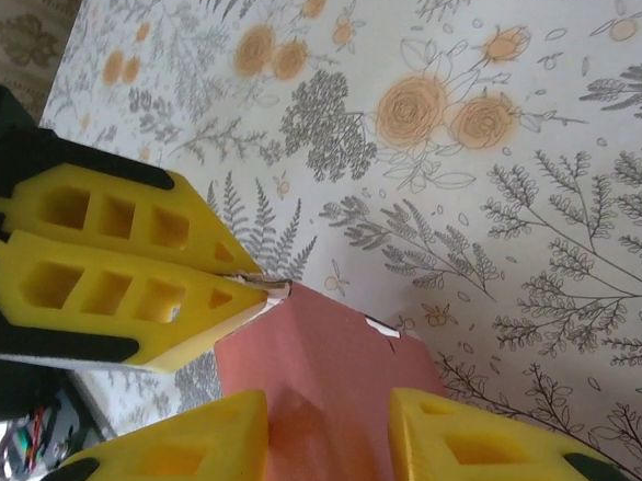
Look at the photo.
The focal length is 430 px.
Along the camera's viewing axis, pixel (x=526, y=366) is 180mm out.
From where the picture was taken, pixel (x=313, y=64) is about 280mm away.
The distance between the lens and pixel (x=548, y=53) is 195mm.
As for pixel (x=300, y=322) and pixel (x=93, y=113), the farther away is pixel (x=93, y=113).
The depth at pixel (x=394, y=238) is 226mm.
Looking through the camera, pixel (x=156, y=348) is about 99mm away.
The distance from pixel (x=526, y=366) to pixel (x=548, y=53) is 142mm.
